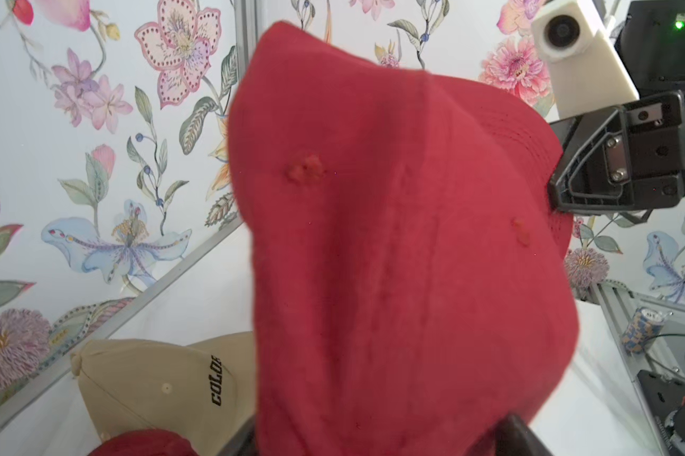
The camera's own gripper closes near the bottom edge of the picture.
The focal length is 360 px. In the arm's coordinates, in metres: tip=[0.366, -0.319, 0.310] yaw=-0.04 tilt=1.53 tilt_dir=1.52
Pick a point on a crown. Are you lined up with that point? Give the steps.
Crown: pixel (404, 253)
Where the gripper would land if it went straight down: (385, 434)
Error right in the picture ≈ -0.002 m
Error up in the picture ≈ 0.007 m
Picture right, in the arm's axes = (cos(yaw), sin(yaw)) = (cos(-0.04), sin(-0.04)) = (0.999, -0.040)
Picture up, in the arm's axes = (-sin(yaw), cos(yaw)) = (0.040, 0.999)
Move = error right × picture right + error up × picture up = -0.002 × (0.999, -0.040) + 0.007 × (0.040, 0.999) = (-0.002, 0.007) m
Target = tip + move = (0.366, -0.319) + (-0.002, 0.007) = (0.364, -0.312) m
Length of the move = √((-0.002)² + 0.007²) = 0.007 m
Lined up (within 0.02 m)? 0.007 < 0.02, so yes
